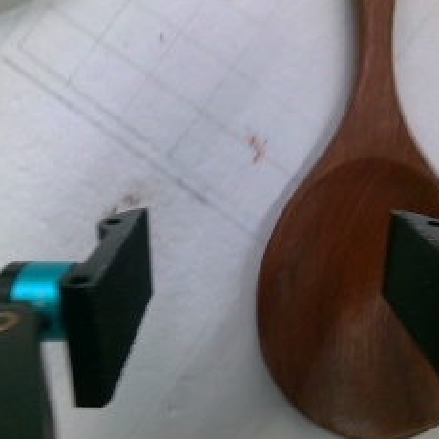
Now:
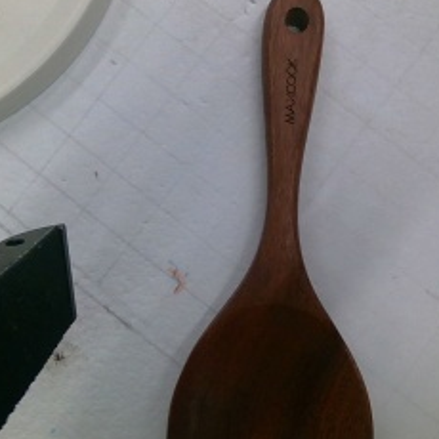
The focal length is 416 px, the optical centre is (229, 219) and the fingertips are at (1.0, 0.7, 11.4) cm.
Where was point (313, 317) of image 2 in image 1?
[418, 171]
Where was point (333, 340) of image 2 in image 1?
out of view
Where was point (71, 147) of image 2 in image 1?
[133, 10]
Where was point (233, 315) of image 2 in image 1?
[325, 176]
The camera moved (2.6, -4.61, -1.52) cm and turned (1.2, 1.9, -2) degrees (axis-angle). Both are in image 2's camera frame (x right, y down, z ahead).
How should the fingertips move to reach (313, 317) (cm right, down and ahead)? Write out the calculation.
In image 1: (418, 171)
Lens distortion: small
Corrected for the turn = (418, 171) rotated by (-1.2, -1.9, 2) degrees = (403, 187)
Shift in y = 187 - 317 = -130 px
Pixels from centre = 187 - 219 = -32 px
Depth = (focal length · move down - pixels from centre · move ahead) / shift = (416 · (-4.61) - (-32) · (-1.52)) / (-130) = (-1917.76 - 48.64) / (-130) = -1966.4 / (-130) = 15.1 cm
Right of the camera = (x - centre x) · depth / focal length = (313 - 229) · 15.1 / 416 = 3.0 cm
Down from the camera = (y - centre y) · depth / focal length = (317 - 219) · 15.1 / 416 = 3.6 cm
From the fingertips = (right, down, depth) - fingertips = (3.0, 3.6, 15.1) - (1.0, 0.7, 11.4) = (2.0, 2.9, 3.7) cm
Between the fingers? no
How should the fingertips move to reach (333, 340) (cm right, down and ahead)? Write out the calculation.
In image 1: out of view, so can't triangulate
Depth by eye ≈ 15.0 cm
Right of the camera = (x - centre x) · depth / focal length = (333 - 229) · 15.0 / 416 = 3.8 cm
Down from the camera = (y - centre y) · depth / focal length = (340 - 219) · 15.0 / 416 = 4.4 cm
From the fingertips = (right, down, depth) - fingertips = (3.8, 4.4, 15.0) - (1.0, 0.7, 11.4) = (2.8, 3.7, 3.6) cm
Between the fingers? no
